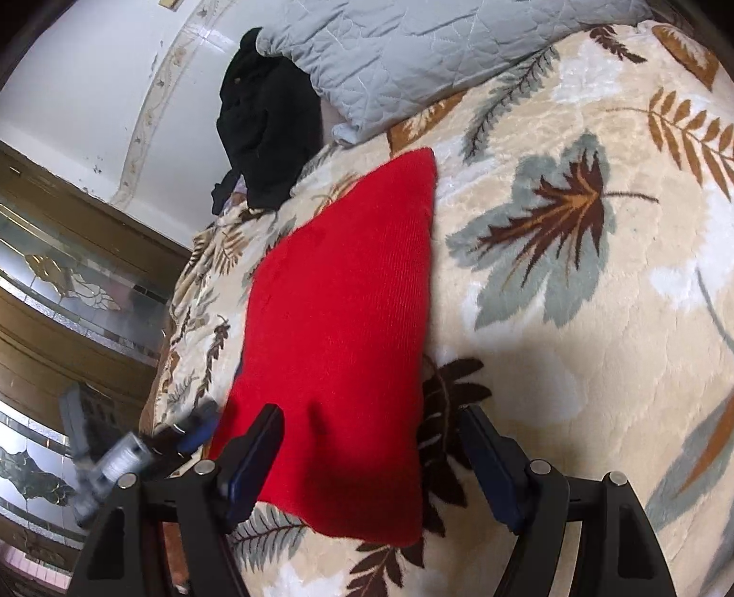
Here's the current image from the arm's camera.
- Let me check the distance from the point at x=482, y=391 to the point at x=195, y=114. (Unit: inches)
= 42.2
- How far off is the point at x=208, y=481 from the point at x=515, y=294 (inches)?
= 6.6
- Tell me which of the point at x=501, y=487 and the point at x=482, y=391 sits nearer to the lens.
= point at x=501, y=487
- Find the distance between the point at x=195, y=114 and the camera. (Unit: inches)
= 27.8
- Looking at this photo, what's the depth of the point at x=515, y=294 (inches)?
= 6.0
